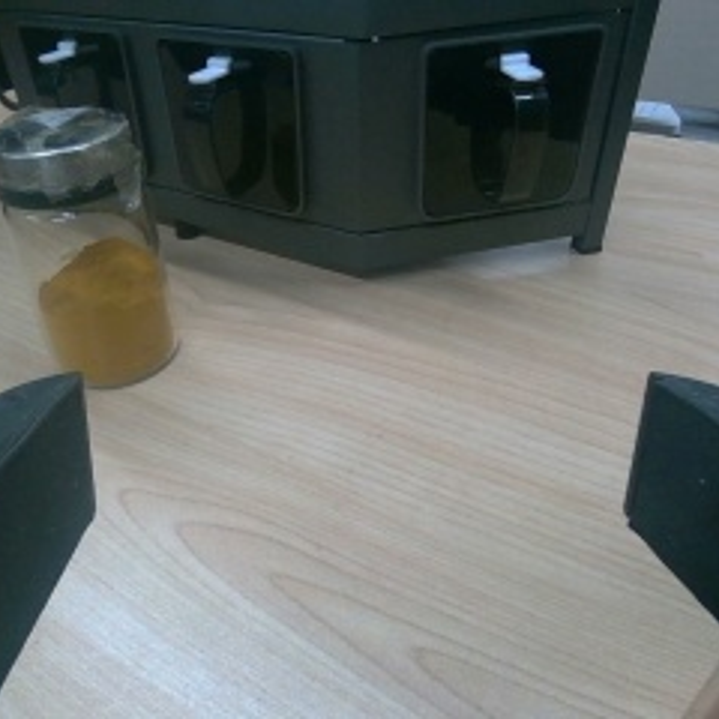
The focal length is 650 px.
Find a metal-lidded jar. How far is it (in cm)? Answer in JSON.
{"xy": [61, 154], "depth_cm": 22.9}
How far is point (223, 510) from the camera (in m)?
0.235
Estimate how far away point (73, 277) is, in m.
0.259
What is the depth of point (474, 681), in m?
0.182
